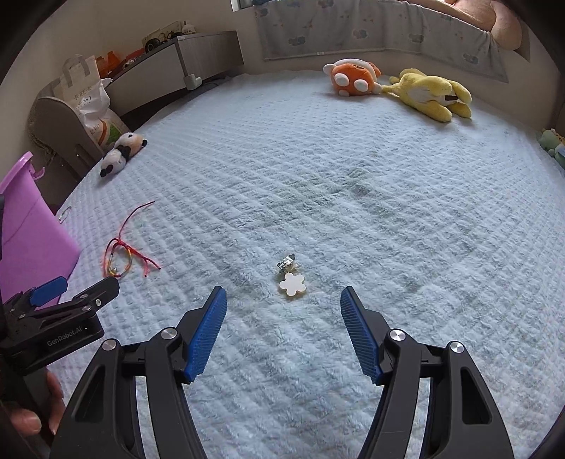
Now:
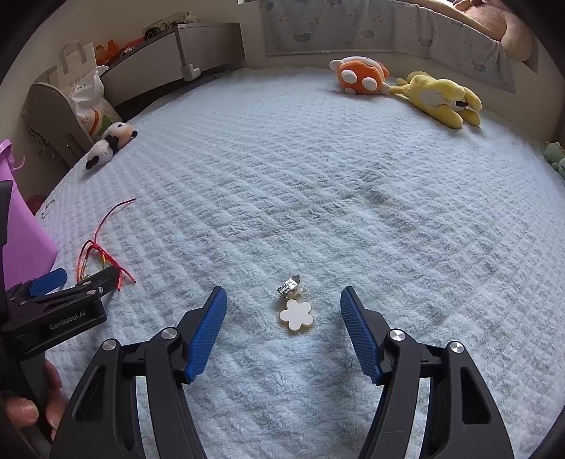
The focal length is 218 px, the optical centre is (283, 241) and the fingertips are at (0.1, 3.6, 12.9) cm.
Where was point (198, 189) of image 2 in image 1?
[210, 190]
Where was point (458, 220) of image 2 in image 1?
[436, 206]
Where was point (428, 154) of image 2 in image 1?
[412, 149]
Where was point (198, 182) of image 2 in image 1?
[210, 185]
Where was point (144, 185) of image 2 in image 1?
[161, 189]
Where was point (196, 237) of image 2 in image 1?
[211, 229]
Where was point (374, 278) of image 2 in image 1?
[355, 255]
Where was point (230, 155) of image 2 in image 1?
[235, 160]
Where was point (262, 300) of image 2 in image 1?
[265, 274]
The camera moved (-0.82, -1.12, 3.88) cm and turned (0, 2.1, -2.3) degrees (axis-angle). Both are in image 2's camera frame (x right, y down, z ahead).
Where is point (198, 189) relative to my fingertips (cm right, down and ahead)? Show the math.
Match in image 1: (210, 190)
Lens distortion: small
With the camera's turn undone = (210, 190) rotated by (0, -2.1, 2.3) degrees = (203, 186)
Parallax in x = 203 − 198 = 5 px, too small to triangulate
Estimated depth ≈ 20.7 cm
Right of the camera ≈ -8.7 cm
Down from the camera ≈ -5.3 cm
From the fingertips = (right, down, depth) − fingertips = (-8.7, -5.3, 20.7) − (0.1, 3.6, 12.9) = (-8.8, -8.9, 7.8) cm
Between the fingers? no
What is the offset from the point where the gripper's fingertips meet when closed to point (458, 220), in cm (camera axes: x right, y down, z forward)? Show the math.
Match in image 1: (436, 206)
Lens distortion: too large to triangulate
Estimated depth ≈ 15.7 cm
Right of the camera ≈ 16.8 cm
Down from the camera ≈ -1.9 cm
From the fingertips = (right, down, depth) − fingertips = (16.8, -1.9, 15.7) − (0.1, 3.6, 12.9) = (16.7, -5.5, 2.8) cm
Between the fingers? no
